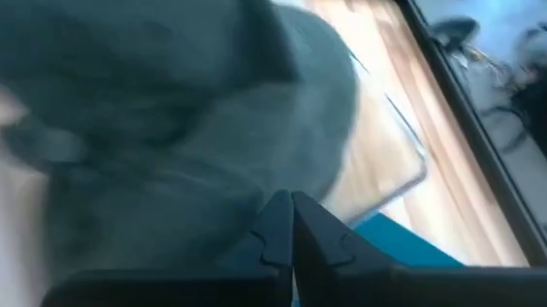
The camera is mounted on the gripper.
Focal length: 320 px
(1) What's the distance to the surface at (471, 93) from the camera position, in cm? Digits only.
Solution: 203.7
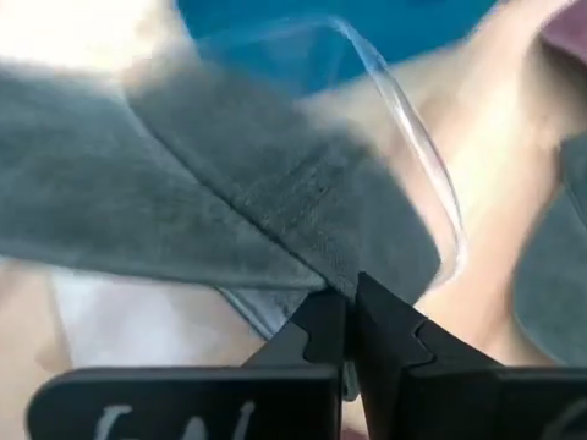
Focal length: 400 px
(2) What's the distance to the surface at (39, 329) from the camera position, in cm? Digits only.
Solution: 25.5
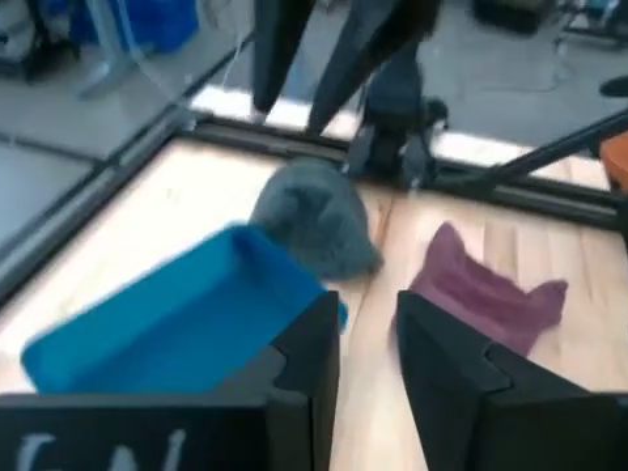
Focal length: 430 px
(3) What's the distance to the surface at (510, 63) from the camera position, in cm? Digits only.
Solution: 300.4
